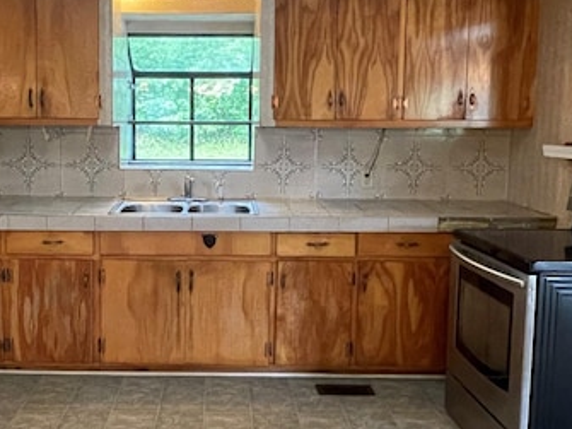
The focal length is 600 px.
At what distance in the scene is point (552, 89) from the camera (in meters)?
3.46

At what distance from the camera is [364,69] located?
3510 mm

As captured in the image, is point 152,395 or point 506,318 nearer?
point 506,318

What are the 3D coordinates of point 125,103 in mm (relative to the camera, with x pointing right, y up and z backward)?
(-1032, 714, -3745)

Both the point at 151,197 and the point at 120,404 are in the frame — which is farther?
the point at 151,197

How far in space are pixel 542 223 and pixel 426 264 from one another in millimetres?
626

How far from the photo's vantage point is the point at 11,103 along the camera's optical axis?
3.33 meters

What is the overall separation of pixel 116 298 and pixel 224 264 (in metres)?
0.61

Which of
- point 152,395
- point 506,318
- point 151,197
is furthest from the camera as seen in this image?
point 151,197

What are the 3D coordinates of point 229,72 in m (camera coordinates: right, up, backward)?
(-0.38, 0.95, -3.99)

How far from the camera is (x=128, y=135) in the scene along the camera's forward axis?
3886mm

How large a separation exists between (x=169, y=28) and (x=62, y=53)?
2.65ft

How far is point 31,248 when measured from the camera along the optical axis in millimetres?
3114

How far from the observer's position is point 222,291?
328 centimetres

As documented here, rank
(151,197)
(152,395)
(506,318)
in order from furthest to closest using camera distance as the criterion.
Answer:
(151,197), (152,395), (506,318)

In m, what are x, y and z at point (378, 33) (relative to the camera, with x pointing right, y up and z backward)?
(0.51, 1.04, -3.50)

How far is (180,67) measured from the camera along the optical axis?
13.0ft

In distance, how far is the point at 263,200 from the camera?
3.75 m

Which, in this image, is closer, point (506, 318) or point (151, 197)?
point (506, 318)

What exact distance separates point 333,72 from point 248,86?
73 centimetres

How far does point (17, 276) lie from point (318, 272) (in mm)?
1626

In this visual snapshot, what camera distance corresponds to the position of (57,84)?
3345mm

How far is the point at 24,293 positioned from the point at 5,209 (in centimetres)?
47
